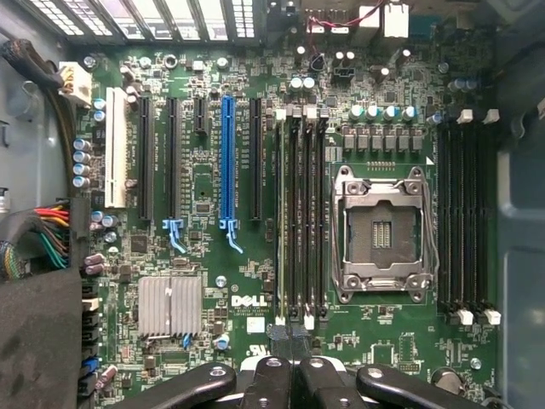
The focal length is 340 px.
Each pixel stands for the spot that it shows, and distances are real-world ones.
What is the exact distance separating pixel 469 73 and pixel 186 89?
22.3 cm

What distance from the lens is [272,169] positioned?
25.8 cm

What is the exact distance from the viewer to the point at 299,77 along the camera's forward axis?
25.5cm

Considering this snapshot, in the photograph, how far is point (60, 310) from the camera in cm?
20.3

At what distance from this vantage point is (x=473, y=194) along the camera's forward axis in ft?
0.84

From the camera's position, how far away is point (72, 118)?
0.810 feet

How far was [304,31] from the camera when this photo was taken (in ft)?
0.84

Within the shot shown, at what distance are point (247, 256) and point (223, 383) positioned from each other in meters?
0.17

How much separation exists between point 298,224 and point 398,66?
148mm

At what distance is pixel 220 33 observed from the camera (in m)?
0.24

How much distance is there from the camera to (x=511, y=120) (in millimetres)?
248

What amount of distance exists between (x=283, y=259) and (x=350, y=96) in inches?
5.35

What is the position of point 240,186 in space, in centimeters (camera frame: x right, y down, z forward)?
(-2.4, -1.7, 25.7)

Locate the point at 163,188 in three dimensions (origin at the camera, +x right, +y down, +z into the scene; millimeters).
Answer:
(-82, -15, 255)

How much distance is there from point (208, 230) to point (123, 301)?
0.08 m

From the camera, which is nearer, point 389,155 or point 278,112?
point 278,112

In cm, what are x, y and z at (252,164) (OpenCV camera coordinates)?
(-1.4, -3.3, 25.3)

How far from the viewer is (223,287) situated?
25.5 cm

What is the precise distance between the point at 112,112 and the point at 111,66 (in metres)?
0.04
